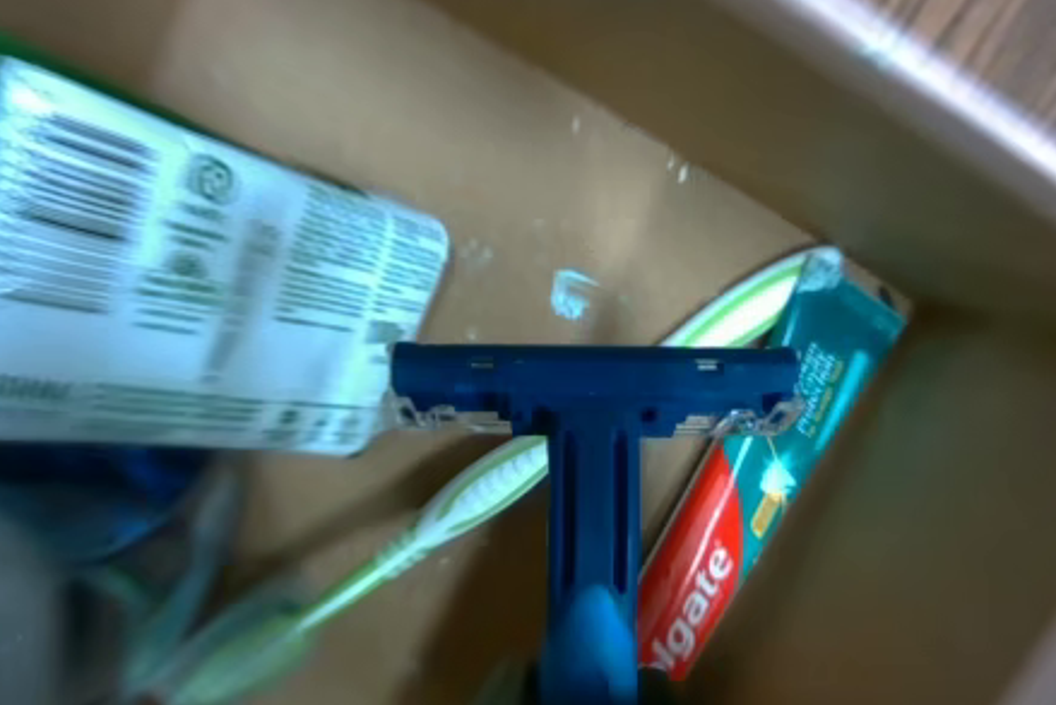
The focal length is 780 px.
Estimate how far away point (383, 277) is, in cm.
15.3
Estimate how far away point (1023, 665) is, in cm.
12.5
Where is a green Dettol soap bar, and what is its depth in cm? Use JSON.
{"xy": [123, 287], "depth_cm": 11.4}
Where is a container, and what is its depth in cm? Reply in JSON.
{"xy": [636, 135], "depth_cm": 18.0}
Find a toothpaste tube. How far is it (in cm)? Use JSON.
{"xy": [840, 326], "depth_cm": 18.8}
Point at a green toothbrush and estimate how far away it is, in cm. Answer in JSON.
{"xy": [251, 646], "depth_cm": 17.6}
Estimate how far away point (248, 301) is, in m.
0.131
